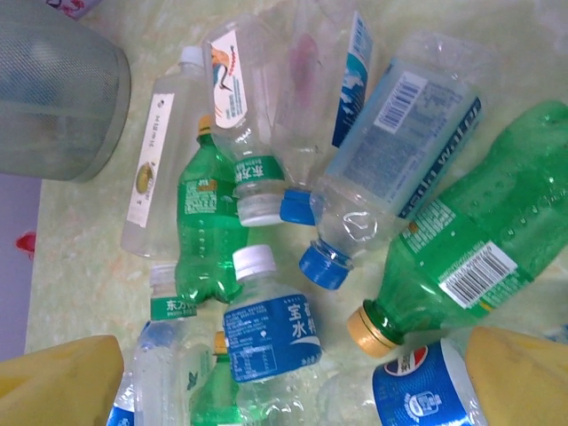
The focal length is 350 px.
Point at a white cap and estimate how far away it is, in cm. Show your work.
Location: (255, 259)
Endpoints: (234, 265), (273, 256)
Span in pixels = sqrt((273 - 234)^2 + (265 - 256)^2) = 40 px
True span ≈ 2.9 cm
Distance from the camera = focal length * true span / span in pixels = 350 * 2.9 / 40 = 25.4 cm
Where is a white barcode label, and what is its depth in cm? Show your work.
Location: (490, 265)
Endpoints: (451, 297), (504, 253)
Span in pixels = sqrt((504 - 451)^2 + (297 - 253)^2) = 69 px
True span ≈ 3.1 cm
Distance from the camera = focal length * true span / span in pixels = 350 * 3.1 / 69 = 15.7 cm
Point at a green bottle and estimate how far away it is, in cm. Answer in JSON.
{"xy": [493, 230], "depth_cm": 15.5}
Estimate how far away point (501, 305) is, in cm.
19.9
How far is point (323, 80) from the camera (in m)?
0.23
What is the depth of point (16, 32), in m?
0.35
